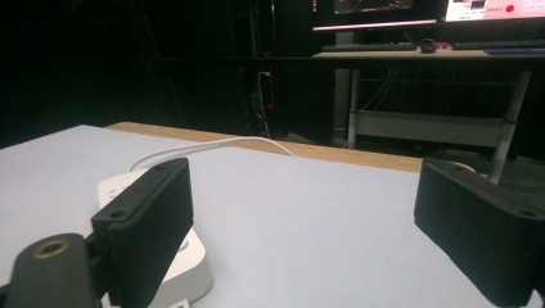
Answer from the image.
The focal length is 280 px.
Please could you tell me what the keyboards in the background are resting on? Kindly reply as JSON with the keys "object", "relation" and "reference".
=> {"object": "keyboards", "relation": "on", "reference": "desk"}
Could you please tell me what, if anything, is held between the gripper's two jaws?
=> Nothing is between them.
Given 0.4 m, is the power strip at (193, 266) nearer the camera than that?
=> yes
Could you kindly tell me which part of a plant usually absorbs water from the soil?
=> The roots.
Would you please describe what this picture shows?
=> Two dark gripper fingers reach over a pale-topped table with a white device and cable on the left, while a desk with lit screens stands in a dim room behind.
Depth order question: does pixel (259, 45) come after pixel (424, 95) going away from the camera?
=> yes
